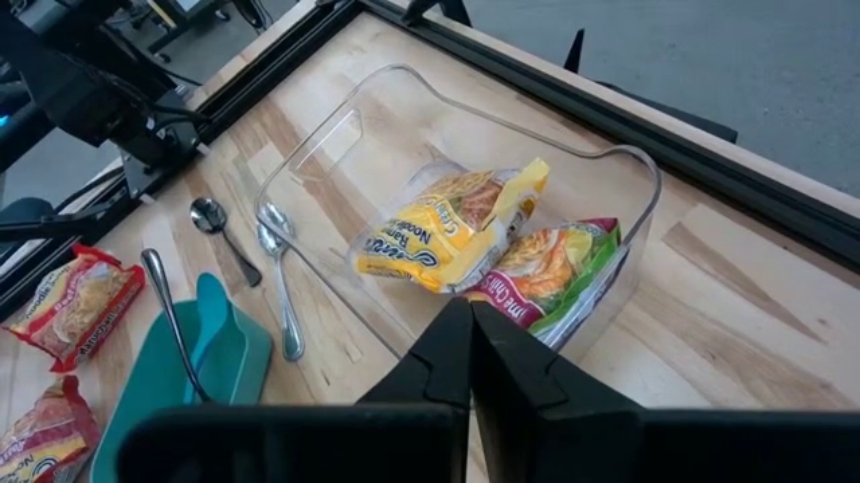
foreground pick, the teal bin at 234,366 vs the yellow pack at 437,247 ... yellow pack
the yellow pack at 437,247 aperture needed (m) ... 0.113
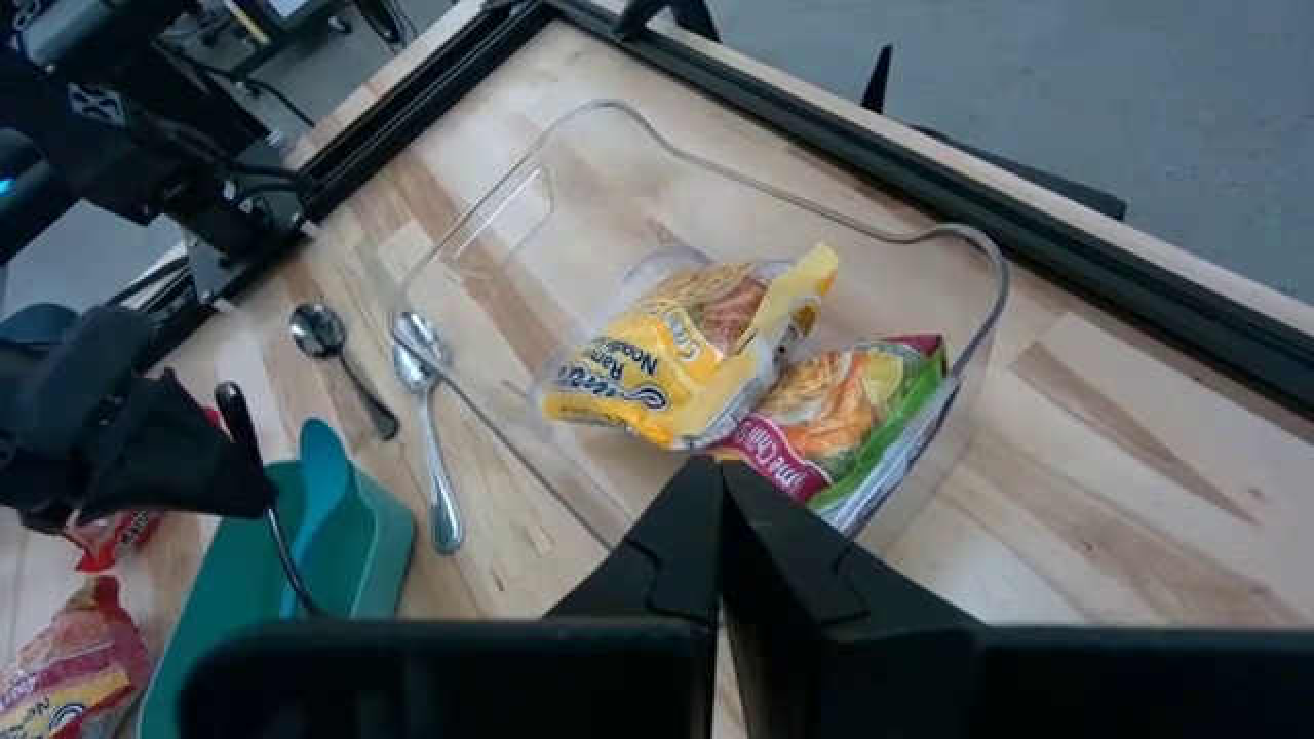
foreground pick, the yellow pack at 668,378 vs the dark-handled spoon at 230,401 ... yellow pack
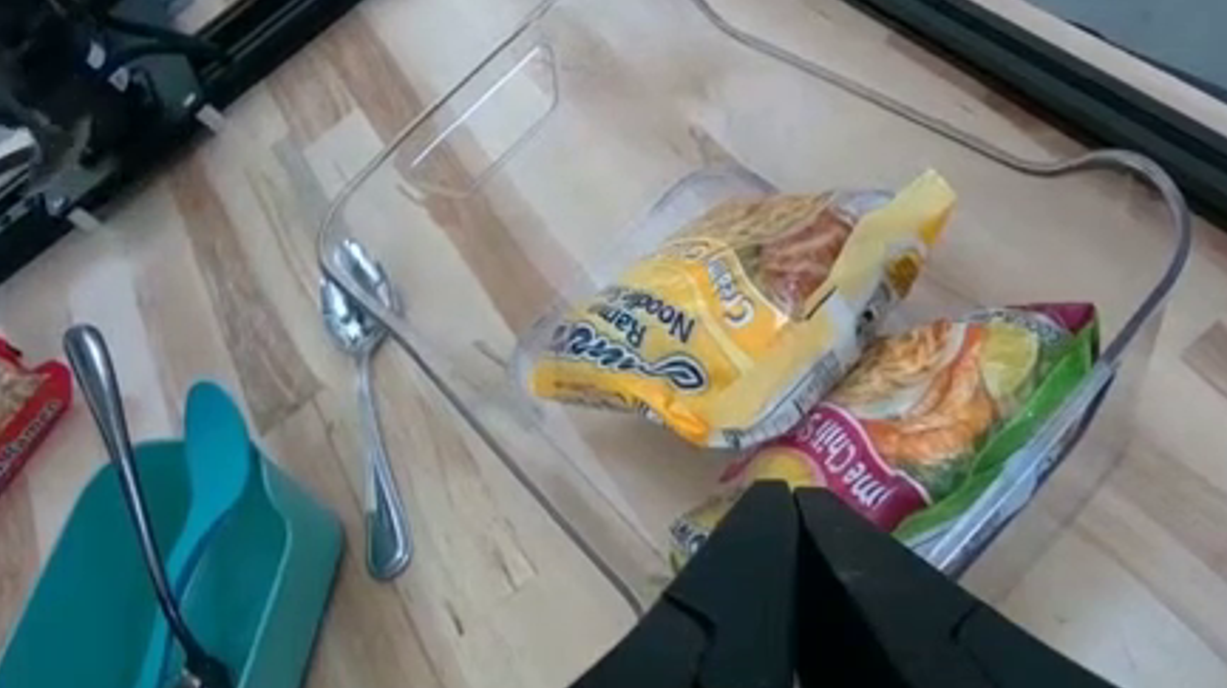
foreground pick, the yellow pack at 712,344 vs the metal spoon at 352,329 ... yellow pack
